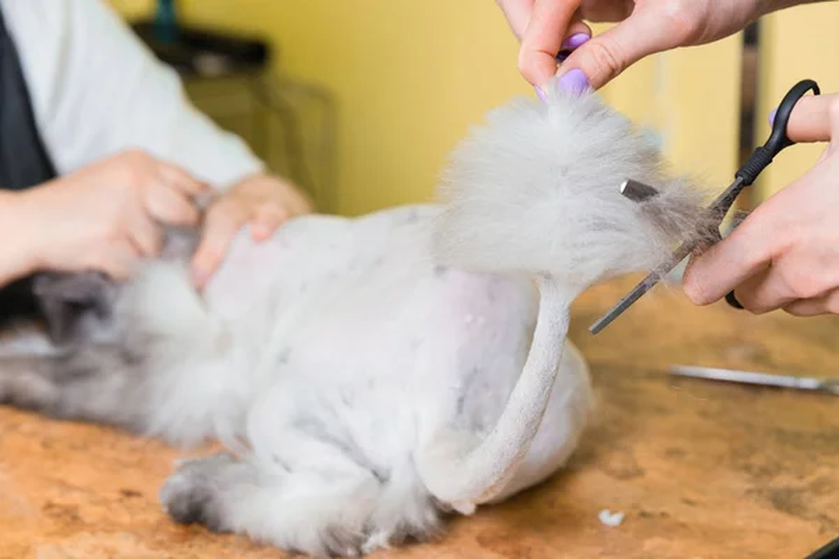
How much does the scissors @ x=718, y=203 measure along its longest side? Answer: 17.0 cm.
